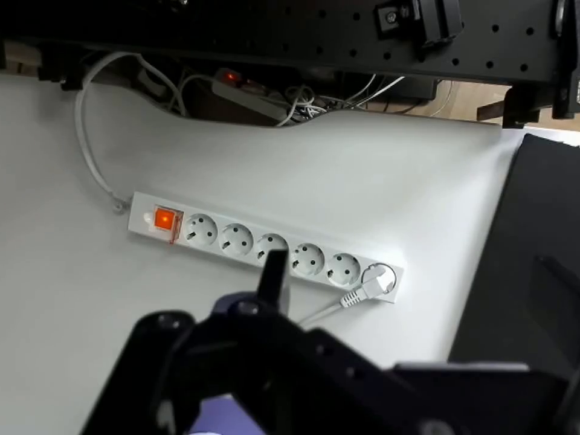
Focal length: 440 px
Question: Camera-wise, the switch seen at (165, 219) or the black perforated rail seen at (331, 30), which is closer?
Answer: The black perforated rail

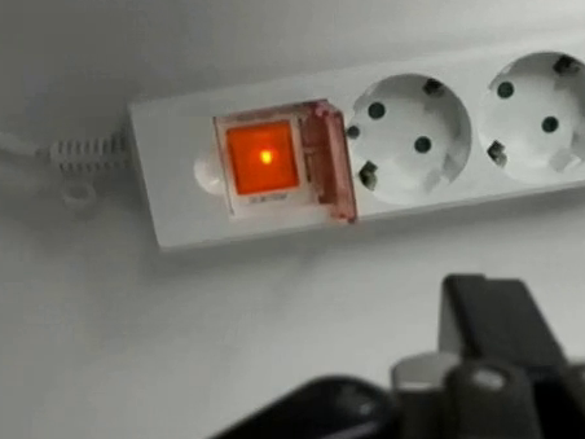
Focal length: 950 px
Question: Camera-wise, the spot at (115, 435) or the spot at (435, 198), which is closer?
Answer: The spot at (435, 198)

